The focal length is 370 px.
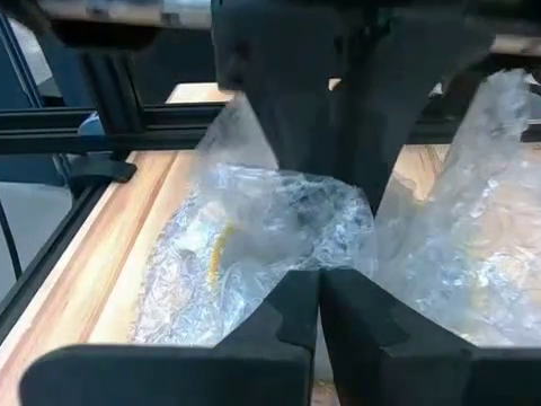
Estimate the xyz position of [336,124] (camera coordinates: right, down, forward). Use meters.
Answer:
(0.022, -0.026, 0.119)

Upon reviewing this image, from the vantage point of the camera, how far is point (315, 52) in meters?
0.110

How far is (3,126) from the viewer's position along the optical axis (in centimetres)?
40.5

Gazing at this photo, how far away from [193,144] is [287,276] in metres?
0.309

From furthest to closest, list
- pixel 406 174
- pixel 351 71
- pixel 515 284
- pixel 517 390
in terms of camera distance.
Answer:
pixel 406 174 > pixel 515 284 > pixel 351 71 > pixel 517 390

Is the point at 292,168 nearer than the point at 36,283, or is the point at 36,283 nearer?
the point at 292,168

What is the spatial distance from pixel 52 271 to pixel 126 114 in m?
0.168

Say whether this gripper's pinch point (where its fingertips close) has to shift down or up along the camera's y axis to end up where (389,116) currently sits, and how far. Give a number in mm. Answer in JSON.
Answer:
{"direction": "up", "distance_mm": 47}

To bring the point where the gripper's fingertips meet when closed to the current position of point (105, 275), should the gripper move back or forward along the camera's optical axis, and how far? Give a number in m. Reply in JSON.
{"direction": "forward", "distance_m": 0.149}

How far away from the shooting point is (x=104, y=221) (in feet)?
0.989

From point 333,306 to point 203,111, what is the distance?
347 mm

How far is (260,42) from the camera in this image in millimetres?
108

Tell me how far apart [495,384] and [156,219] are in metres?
0.288

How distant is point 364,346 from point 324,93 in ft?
0.258

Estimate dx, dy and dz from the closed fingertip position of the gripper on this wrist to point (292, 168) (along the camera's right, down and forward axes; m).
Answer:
(-0.006, -0.031, 0.014)

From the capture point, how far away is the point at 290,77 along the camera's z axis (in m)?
0.113

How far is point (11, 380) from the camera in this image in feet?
0.669

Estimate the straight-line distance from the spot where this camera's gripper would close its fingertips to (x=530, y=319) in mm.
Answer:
173

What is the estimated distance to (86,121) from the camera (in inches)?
14.43

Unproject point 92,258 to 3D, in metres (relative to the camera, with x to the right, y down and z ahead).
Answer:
(-0.131, 0.041, 0.271)

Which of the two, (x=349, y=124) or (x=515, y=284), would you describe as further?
(x=515, y=284)

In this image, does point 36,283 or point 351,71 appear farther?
point 36,283

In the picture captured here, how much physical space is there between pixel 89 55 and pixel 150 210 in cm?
14.7

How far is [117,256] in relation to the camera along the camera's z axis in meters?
0.271

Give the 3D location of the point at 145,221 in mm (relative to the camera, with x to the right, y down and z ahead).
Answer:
(-101, 15, 299)

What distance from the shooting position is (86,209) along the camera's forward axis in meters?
0.315

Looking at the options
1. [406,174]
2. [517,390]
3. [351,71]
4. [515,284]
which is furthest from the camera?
[406,174]
